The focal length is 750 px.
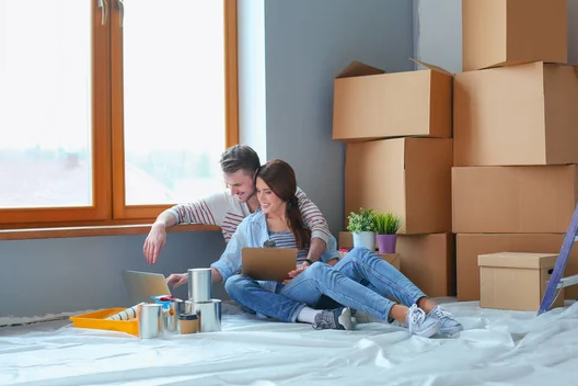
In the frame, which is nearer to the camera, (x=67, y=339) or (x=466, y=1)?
(x=67, y=339)

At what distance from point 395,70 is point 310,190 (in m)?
0.86

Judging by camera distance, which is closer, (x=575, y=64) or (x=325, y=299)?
(x=325, y=299)

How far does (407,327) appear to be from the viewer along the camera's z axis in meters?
2.42

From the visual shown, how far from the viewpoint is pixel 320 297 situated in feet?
8.71

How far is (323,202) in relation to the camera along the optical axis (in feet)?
11.9

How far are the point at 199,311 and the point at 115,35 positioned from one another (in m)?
1.31

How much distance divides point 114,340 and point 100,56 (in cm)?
127

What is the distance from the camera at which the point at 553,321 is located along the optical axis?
2475 millimetres

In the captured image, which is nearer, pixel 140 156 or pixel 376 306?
pixel 376 306

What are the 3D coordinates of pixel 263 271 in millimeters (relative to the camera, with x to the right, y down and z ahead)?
(-93, 282, 2698)

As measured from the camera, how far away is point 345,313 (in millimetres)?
2481

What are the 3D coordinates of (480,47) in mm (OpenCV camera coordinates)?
(849, -645, 3296)

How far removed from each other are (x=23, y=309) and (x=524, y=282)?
1904 millimetres

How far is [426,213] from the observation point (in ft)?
11.0

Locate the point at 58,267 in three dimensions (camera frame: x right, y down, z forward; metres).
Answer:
(-0.87, 0.28, 2.85)

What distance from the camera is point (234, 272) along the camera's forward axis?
2889 mm

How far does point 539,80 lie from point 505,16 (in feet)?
0.99

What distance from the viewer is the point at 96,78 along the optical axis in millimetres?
3089

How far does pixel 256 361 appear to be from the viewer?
2012 mm

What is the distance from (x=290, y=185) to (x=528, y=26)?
1223mm
